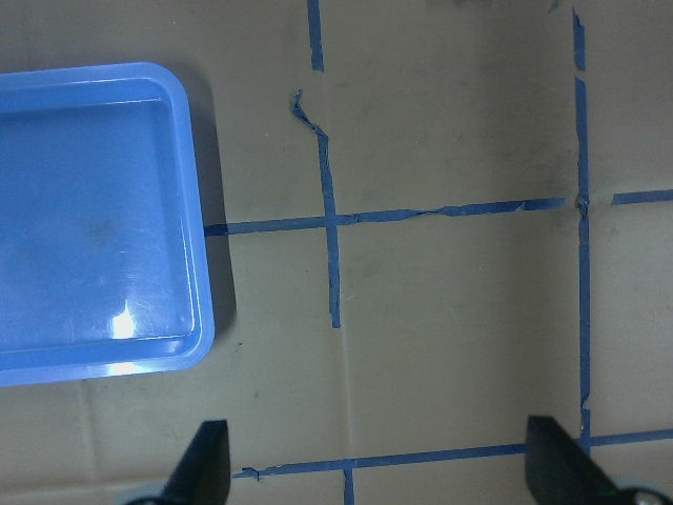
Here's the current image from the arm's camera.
[INFO] the blue tray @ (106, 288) forward distance from tips along the gripper's pointing direction: 28.6cm.
[INFO] left/right shift for the blue tray: 22.7cm to the left.
